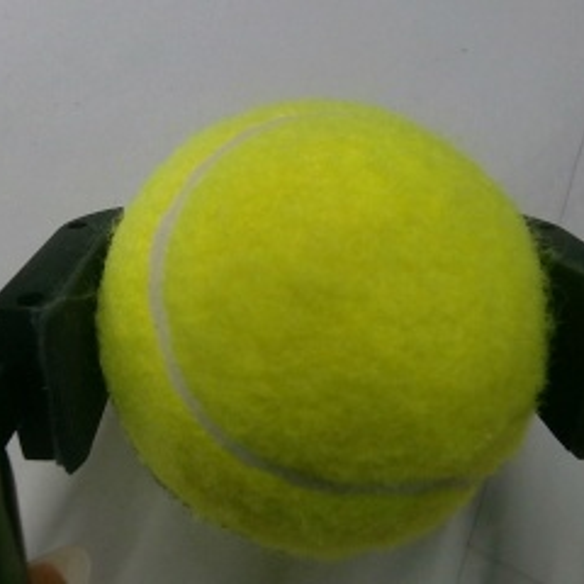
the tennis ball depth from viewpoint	5.0cm
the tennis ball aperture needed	5.2cm
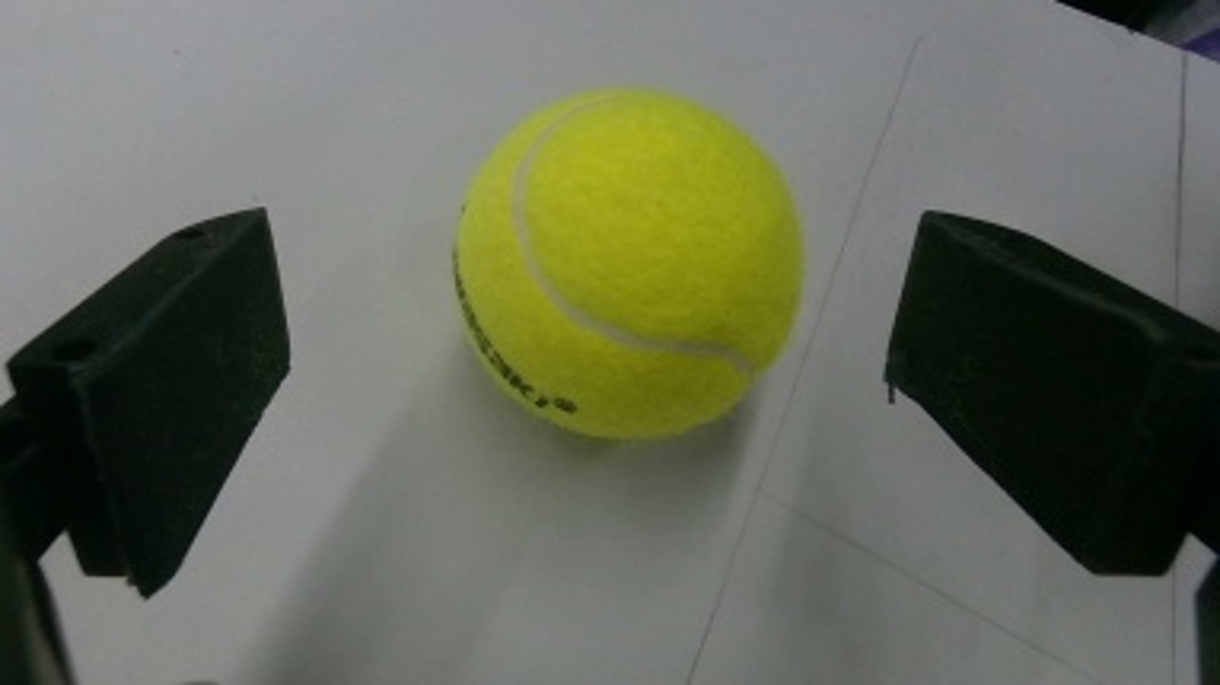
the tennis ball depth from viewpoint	10.5cm
